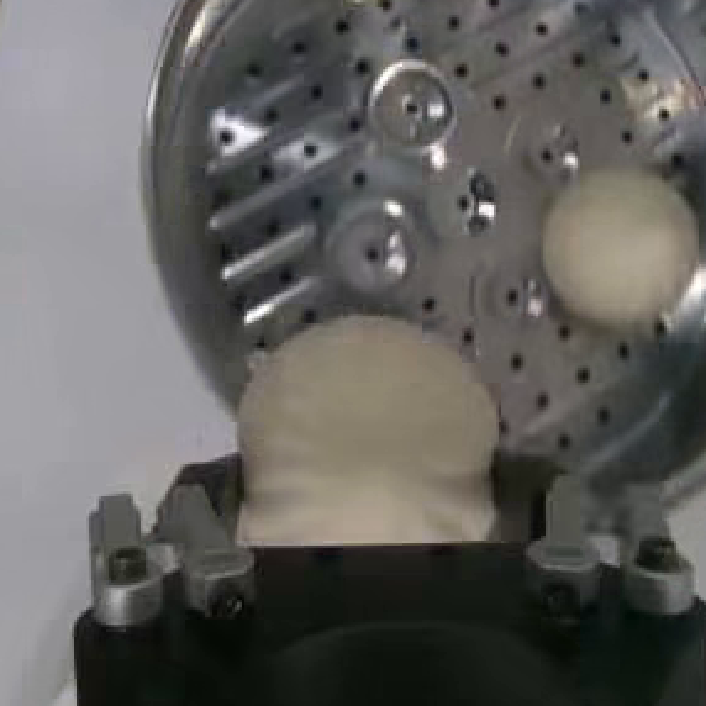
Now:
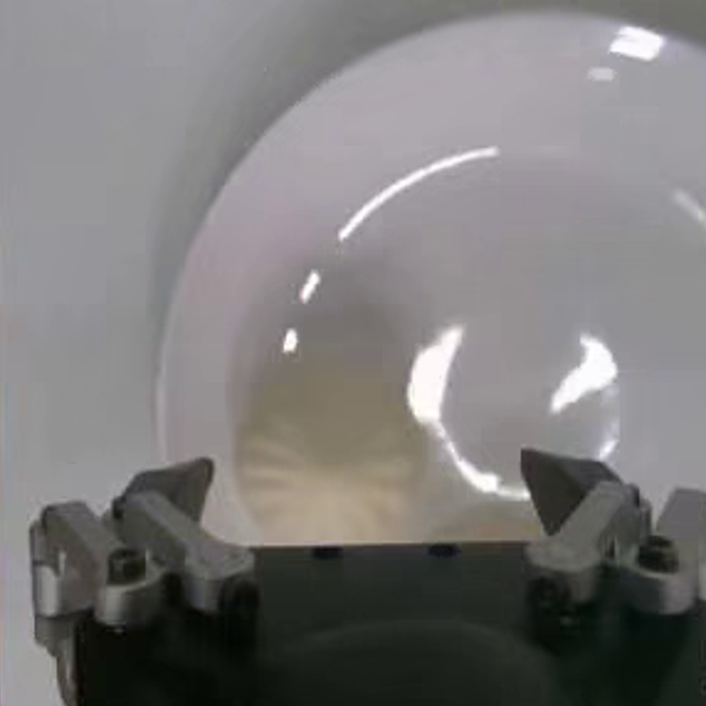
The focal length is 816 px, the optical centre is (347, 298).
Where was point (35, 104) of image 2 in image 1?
out of view
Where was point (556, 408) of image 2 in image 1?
out of view
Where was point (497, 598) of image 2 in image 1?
on the gripper
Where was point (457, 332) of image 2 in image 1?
out of view
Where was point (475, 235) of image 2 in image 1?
hidden
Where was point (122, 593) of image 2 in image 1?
on the gripper
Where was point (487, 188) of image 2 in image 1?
hidden
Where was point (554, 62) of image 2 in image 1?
hidden
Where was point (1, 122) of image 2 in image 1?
out of view
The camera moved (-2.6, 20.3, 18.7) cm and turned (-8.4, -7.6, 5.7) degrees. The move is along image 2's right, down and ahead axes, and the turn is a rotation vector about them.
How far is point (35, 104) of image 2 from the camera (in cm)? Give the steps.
Match in image 1: out of view, so can't triangulate
Depth by eye ≈ 34.8 cm
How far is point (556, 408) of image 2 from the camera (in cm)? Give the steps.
Match in image 1: out of view, so can't triangulate
Depth by eye ≈ 36.0 cm
